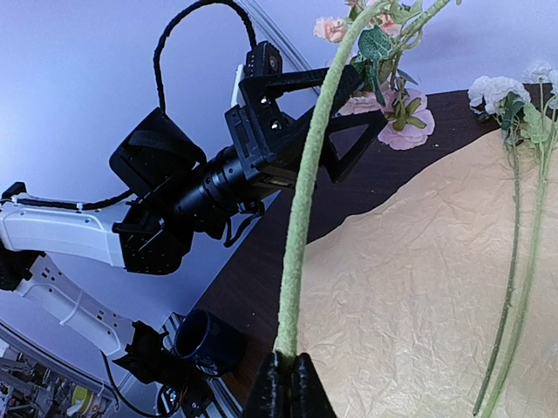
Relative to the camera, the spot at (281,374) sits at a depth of 7.7 centimeters.
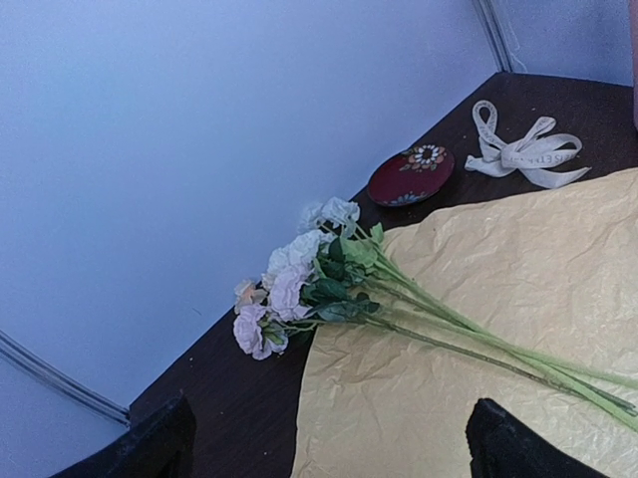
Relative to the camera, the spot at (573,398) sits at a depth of 21.6 centimeters.
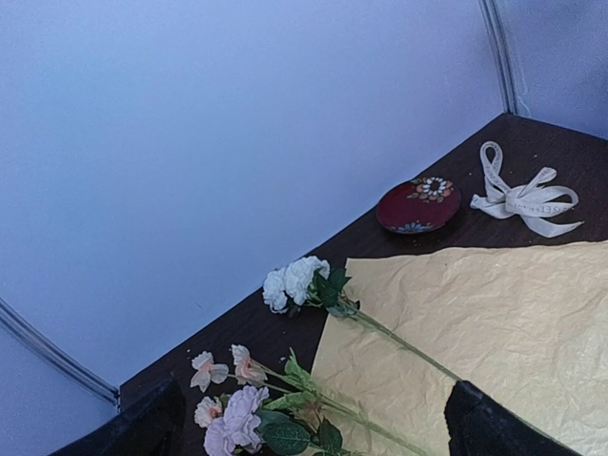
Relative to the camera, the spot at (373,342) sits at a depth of 39.4 centimeters.
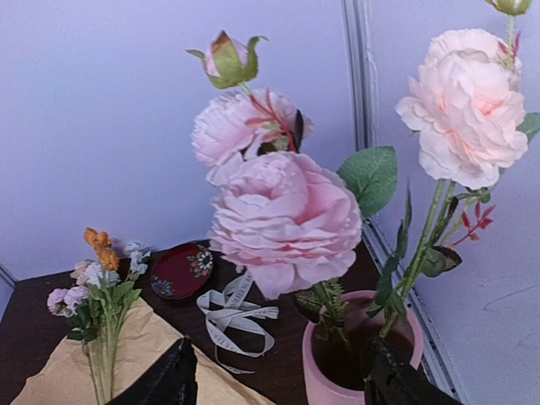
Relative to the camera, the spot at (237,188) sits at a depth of 13.6 centimeters.
